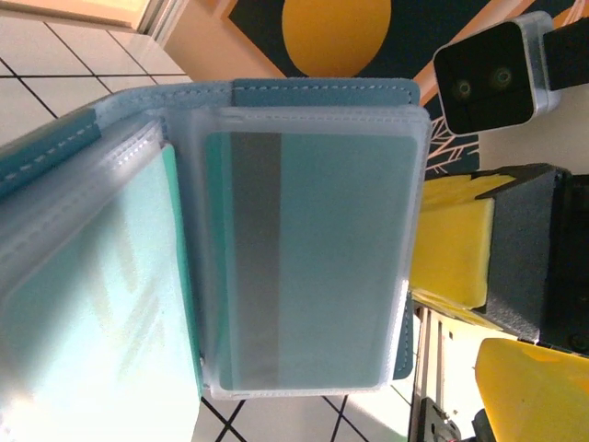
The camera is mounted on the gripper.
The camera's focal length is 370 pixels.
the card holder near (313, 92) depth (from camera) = 97 mm
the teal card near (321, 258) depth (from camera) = 89 mm
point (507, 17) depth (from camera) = 500 mm
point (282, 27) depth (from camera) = 613 mm
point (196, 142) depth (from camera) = 79 mm
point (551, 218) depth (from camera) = 133 mm
